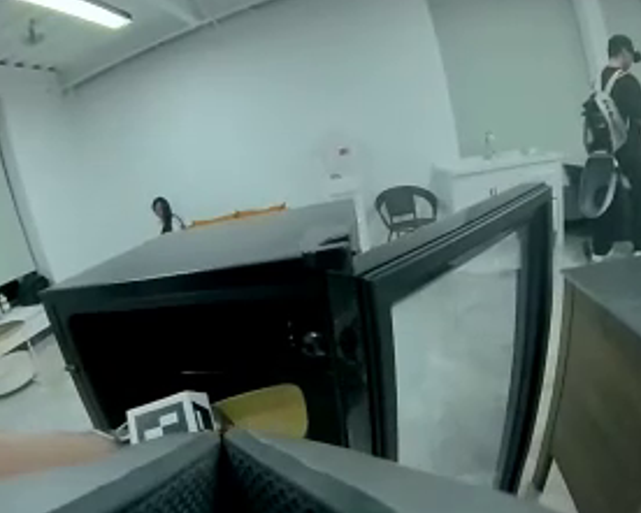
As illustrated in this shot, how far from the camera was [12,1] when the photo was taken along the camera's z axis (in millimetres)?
1718

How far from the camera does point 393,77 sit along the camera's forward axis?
3.288 m

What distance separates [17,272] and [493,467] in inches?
164.05

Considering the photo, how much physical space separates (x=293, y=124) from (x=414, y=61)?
4.388ft

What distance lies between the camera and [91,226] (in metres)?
3.720

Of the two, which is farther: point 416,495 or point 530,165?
point 530,165

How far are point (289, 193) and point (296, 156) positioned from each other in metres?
0.390

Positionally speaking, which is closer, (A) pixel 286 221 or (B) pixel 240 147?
(A) pixel 286 221

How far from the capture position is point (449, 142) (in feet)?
11.200

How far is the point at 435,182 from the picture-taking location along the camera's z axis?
3432mm

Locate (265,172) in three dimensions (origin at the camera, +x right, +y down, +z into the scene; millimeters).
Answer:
(-551, -880, 3607)

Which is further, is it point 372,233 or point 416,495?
point 372,233

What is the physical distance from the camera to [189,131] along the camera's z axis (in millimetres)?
3532

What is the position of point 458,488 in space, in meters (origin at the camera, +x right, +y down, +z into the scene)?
(0.034, 0.053, 0.074)

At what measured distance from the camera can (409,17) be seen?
312.2 centimetres

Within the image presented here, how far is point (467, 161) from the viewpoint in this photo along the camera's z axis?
3.368 m

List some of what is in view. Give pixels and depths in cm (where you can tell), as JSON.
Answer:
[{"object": "fridge door", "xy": [465, 330], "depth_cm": 41.6}, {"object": "container", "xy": [268, 412]}]

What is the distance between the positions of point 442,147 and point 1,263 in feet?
15.204
